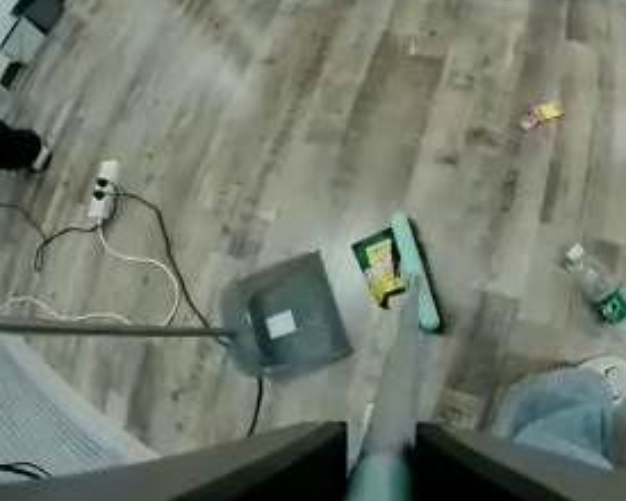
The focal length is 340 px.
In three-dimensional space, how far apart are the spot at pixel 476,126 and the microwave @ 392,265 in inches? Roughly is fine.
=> Microwave not visible
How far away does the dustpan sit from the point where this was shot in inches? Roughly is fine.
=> 33
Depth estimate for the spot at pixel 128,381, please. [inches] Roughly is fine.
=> 40
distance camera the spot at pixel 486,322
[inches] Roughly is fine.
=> 26
